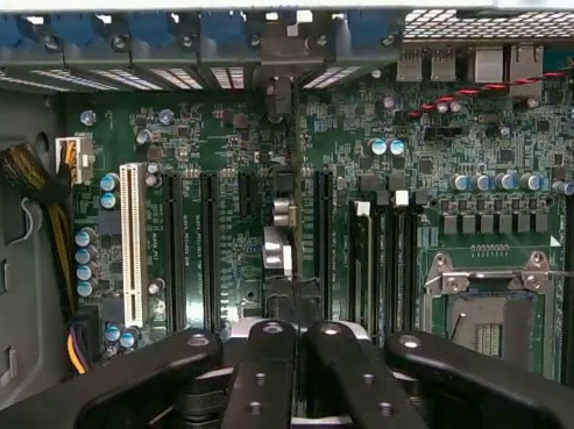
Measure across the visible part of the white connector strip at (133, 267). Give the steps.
Actual span ≈ 8.5 cm
Edges: (130, 164), (136, 326)
Span in the image = sqrt((136 - 130)^2 + (326 - 164)^2) = 162 px
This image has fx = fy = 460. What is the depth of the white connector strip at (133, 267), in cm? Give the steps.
Distance = focal length * actual span / span in the image = 460 * 8.5 / 162 = 24.1 cm
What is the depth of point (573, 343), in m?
0.260
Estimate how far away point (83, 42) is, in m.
0.130
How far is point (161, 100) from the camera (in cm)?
24.6
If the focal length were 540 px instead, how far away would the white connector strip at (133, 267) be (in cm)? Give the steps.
Distance = focal length * actual span / span in the image = 540 * 8.5 / 162 = 28.3 cm
